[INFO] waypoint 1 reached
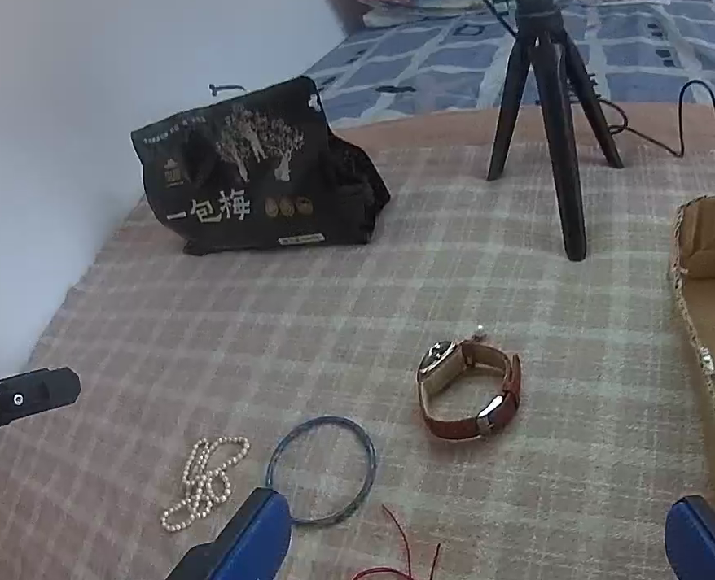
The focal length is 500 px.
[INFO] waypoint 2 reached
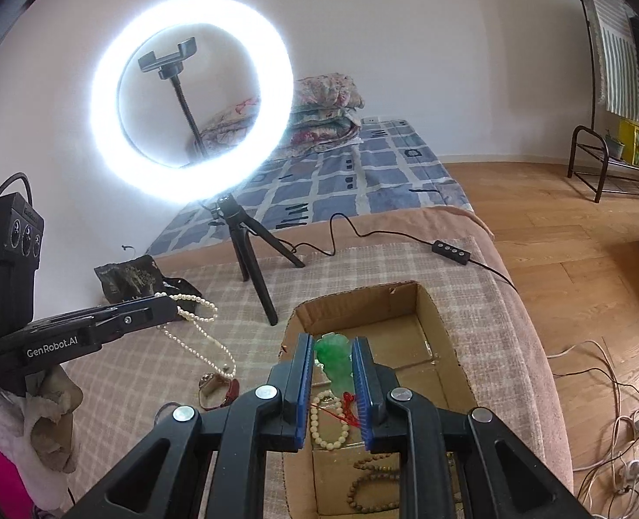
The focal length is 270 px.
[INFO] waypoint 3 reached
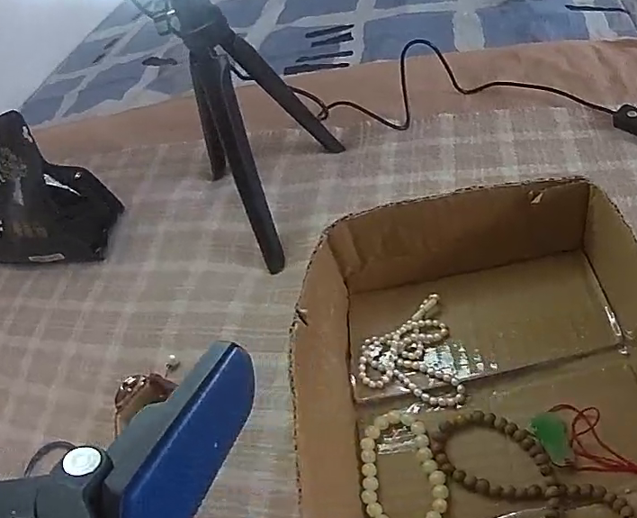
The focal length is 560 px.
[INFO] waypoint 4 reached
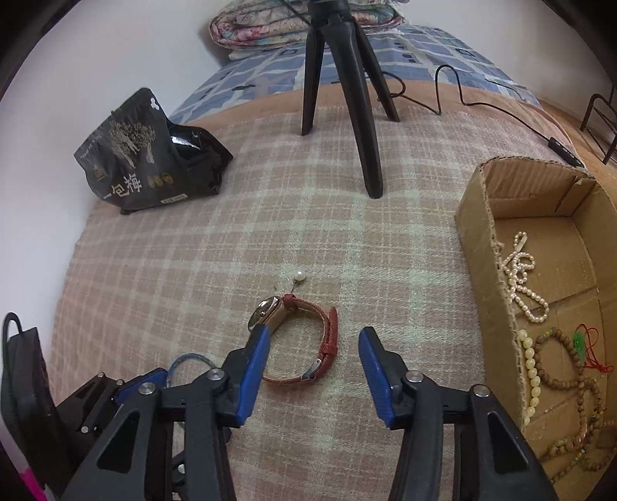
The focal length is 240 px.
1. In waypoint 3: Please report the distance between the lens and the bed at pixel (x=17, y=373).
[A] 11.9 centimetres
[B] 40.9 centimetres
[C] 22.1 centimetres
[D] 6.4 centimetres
B
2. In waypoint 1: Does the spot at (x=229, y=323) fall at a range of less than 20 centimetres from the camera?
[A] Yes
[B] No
B
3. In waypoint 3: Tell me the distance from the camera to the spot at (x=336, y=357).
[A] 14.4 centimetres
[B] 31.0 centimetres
B
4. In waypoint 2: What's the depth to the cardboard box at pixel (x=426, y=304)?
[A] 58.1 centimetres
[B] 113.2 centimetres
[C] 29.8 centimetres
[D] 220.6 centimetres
C
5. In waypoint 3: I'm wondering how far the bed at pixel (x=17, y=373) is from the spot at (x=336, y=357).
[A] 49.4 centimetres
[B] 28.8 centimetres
B
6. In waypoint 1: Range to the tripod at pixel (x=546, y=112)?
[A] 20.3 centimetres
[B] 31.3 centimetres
B
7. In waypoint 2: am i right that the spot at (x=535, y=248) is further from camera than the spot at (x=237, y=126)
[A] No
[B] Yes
A
